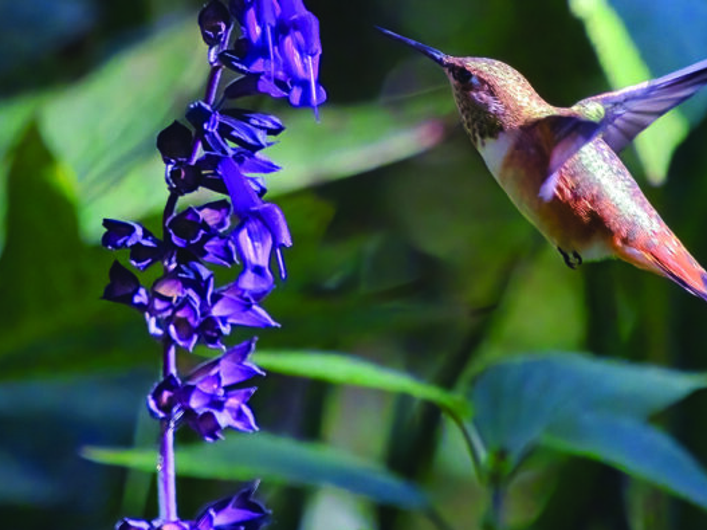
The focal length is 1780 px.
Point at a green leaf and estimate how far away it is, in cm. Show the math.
Position in the image: (275, 467)
Edge pixels: (85, 448), (425, 497)
Apparent size = √((425 - 85)² + (497 - 448)²) = 344 px
True size ≈ 6.4 cm
Distance from the camera = focal length × true size / apparent size = 1780 × 6.4 / 344 = 33.1 cm
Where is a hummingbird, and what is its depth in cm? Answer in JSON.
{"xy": [580, 160], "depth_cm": 33.5}
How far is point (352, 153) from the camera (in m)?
0.417
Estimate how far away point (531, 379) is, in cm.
33.7
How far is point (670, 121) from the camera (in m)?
0.327
